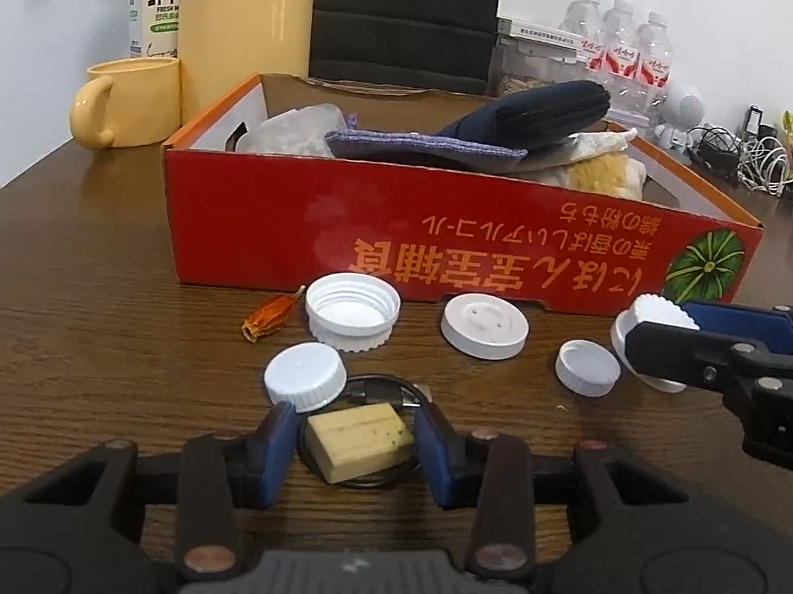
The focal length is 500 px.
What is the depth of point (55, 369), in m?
0.181
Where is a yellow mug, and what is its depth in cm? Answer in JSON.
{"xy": [126, 103], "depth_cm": 40.1}
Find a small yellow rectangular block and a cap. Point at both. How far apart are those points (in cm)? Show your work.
Small yellow rectangular block: pixel (352, 443), depth ≈ 15.0 cm
Cap: pixel (481, 325), depth ≈ 22.0 cm
Gap across the image ≈ 6.6 cm
Depth gap = 22.0 − 15.0 = 7.0 cm
Straight-line distance = √(gap across the image² + depth gap²) = √(6.6² + 7.0²) = 9.6 cm
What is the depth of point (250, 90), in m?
0.352
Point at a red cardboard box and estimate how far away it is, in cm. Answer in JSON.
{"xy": [248, 220], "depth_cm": 21.8}
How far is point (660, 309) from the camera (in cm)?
16.6
